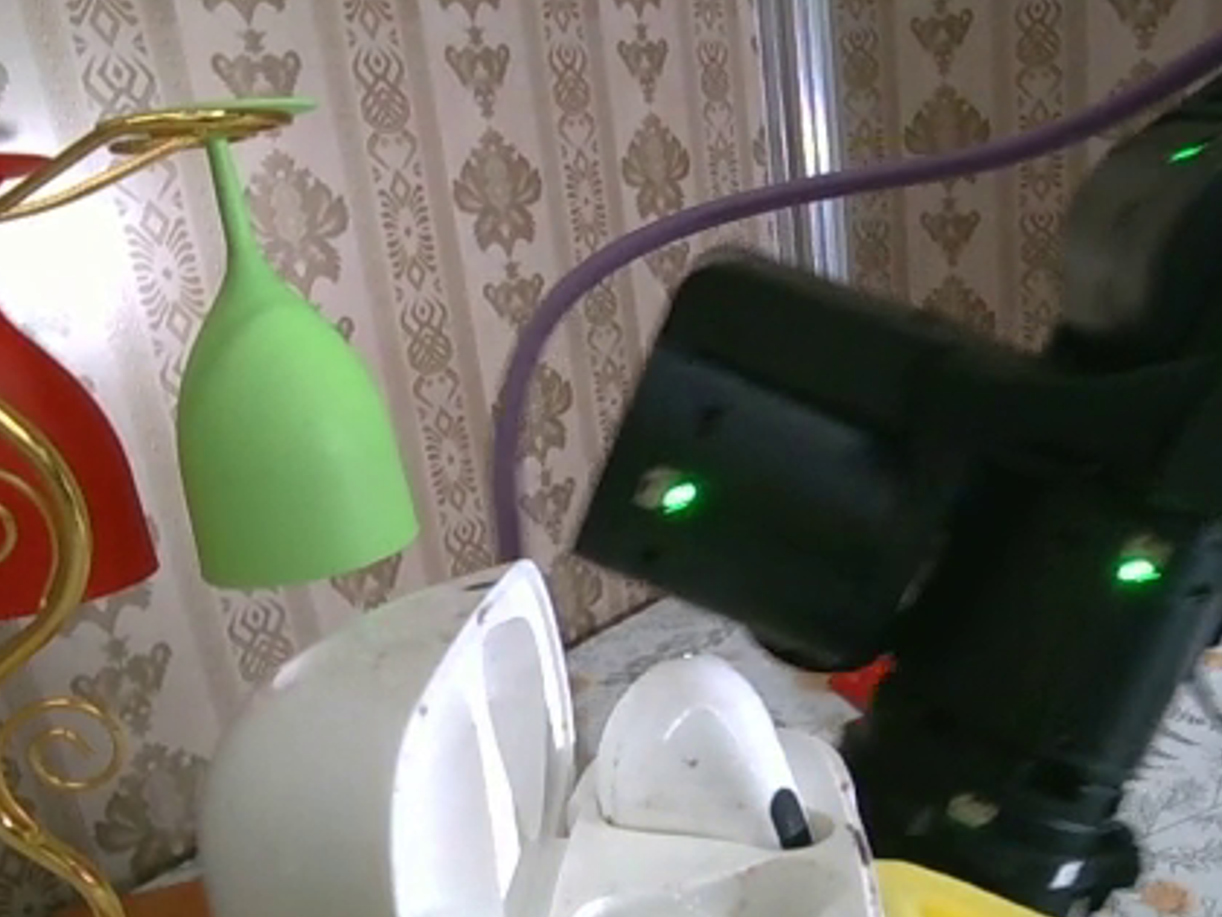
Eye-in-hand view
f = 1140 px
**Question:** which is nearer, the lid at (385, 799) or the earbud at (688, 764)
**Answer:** the lid

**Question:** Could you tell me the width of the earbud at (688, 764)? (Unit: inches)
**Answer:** about 0.5 inches

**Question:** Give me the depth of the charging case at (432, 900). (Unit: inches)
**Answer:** about 2.2 inches

